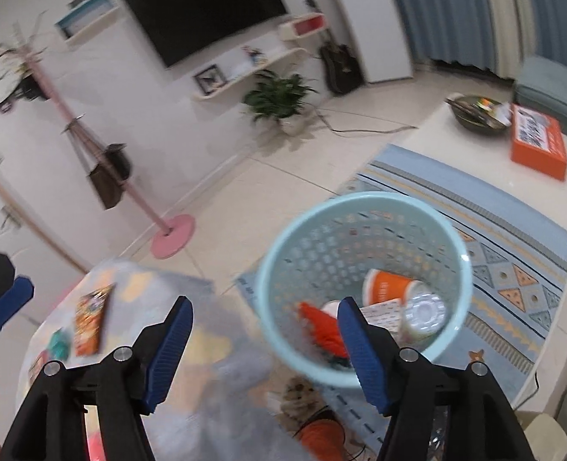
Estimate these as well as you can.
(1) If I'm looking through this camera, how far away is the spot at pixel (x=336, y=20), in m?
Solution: 1.768 metres
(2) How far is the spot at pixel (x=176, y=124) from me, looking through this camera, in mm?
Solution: 1533 millimetres
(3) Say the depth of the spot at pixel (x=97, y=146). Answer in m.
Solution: 1.100 metres
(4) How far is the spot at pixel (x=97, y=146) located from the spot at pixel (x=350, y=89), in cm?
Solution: 206.2 centimetres
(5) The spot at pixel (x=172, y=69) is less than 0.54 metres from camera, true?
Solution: no
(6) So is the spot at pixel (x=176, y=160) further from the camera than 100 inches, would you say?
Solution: no
